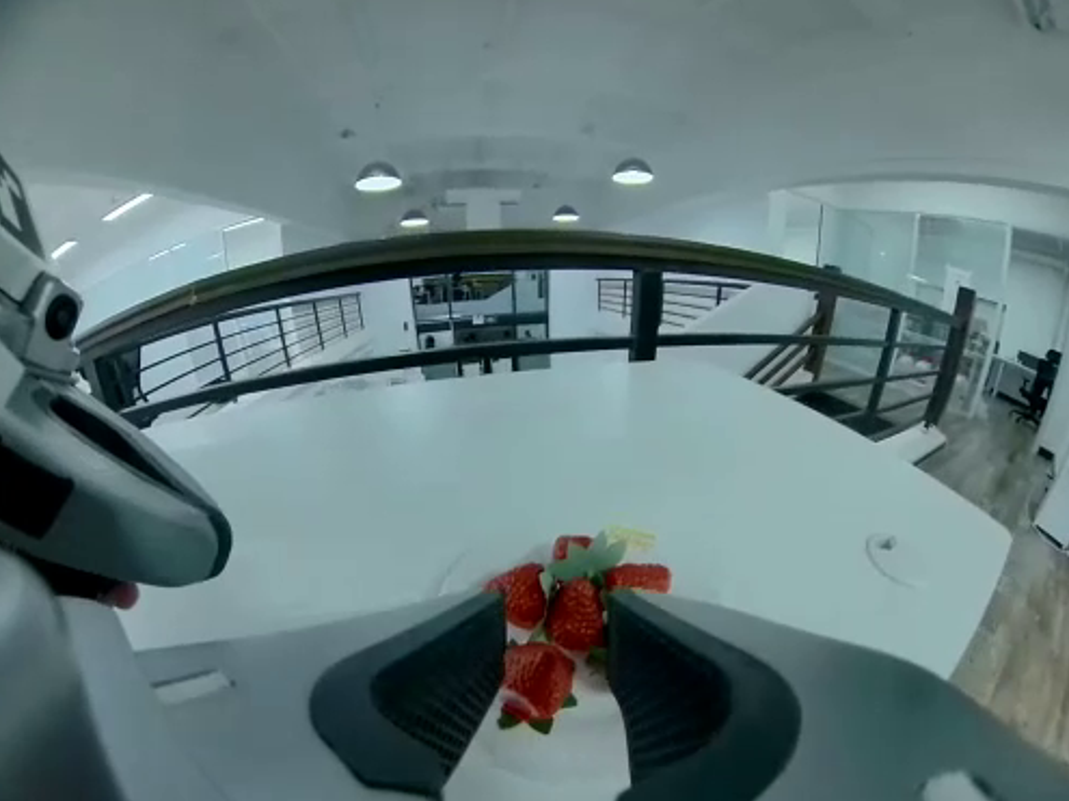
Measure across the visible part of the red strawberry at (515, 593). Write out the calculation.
Physical size ≈ 2.7 cm
Edge pixels: (515, 568), (515, 625)
Size in pixels = 625 - 568 = 57 px
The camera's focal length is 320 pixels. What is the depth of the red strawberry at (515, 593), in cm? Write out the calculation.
Distance from the camera = focal length × physical size / size in pixels = 320 × 2.7 / 57 = 15.2 cm
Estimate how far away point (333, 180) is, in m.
3.329
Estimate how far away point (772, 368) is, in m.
2.828
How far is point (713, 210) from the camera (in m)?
3.728
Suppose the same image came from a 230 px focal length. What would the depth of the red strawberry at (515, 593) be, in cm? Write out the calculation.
Distance from the camera = focal length × physical size / size in pixels = 230 × 2.7 / 57 = 10.9 cm
